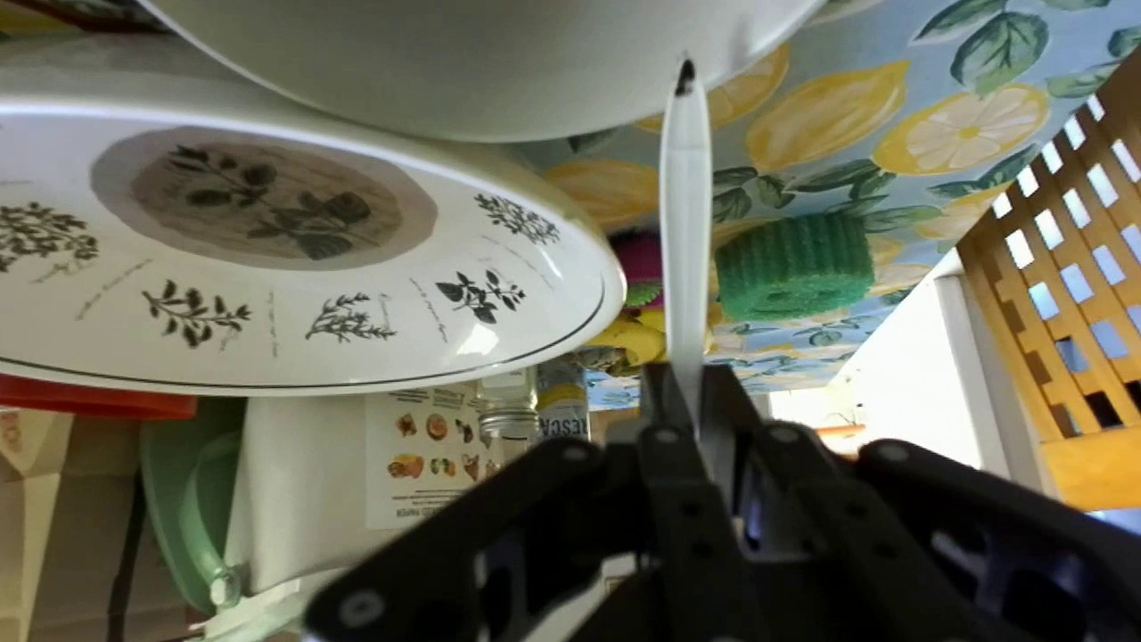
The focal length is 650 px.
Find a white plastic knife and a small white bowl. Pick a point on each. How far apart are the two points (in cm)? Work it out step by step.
White plastic knife: at (686, 204), depth ≈ 15.0 cm
Small white bowl: at (482, 62), depth ≈ 17.0 cm
Offset across the image ≈ 6.4 cm
Depth offset = 17.0 - 15.0 = 2.0 cm
Distance = sqrt(offset across the image^2 + depth offset^2) = sqrt(6.4^2 + 2.0^2) = 6.7 cm
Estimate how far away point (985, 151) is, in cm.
32.8
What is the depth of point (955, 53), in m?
0.254
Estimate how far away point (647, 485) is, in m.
0.108
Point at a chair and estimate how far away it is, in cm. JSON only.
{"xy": [1070, 267], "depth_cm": 64.5}
